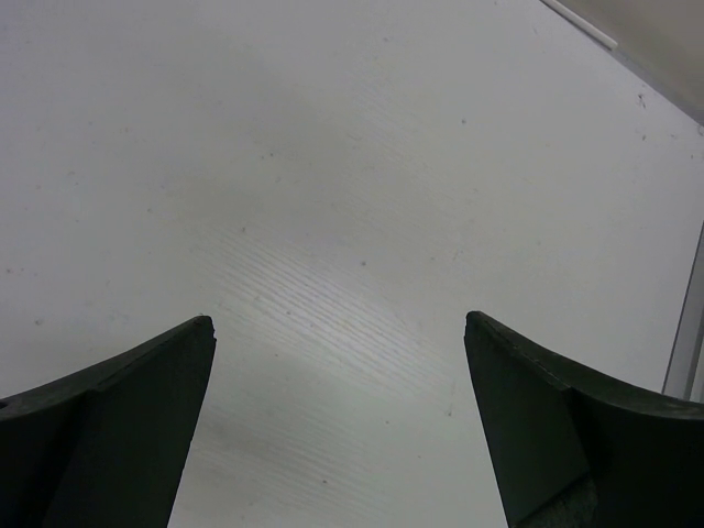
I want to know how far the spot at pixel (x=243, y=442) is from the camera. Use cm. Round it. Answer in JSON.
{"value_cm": 27}
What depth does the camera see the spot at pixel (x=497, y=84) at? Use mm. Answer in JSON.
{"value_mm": 381}
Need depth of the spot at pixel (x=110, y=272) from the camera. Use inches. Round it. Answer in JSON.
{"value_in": 10}
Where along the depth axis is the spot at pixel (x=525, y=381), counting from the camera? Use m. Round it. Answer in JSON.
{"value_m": 0.10}
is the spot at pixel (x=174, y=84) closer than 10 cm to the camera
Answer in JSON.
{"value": false}
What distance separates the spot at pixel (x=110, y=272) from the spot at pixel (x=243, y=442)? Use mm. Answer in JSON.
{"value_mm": 134}
